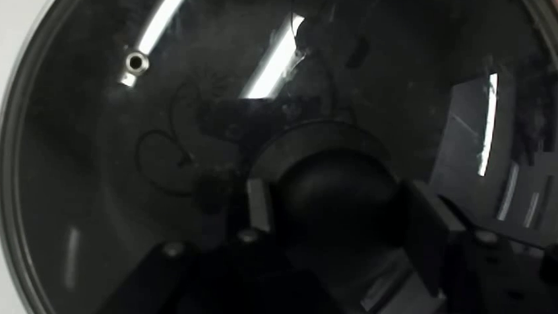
Question: i need the depth for the spot at (104, 153)
(A) 78.6 cm
(B) 39.9 cm
(C) 154.9 cm
(D) 20.3 cm
Answer: (D)

Question: i need the depth for the black knob at pixel (336, 183)
(A) 30.9 cm
(B) 15.8 cm
Answer: (B)

Question: i need the depth for the spot at (529, 175)
(A) 13.2 cm
(B) 4.5 cm
(C) 7.7 cm
(D) 22.4 cm
Answer: (D)

Question: i need the depth for the spot at (87, 66)
(A) 28.5 cm
(B) 19.5 cm
Answer: (B)

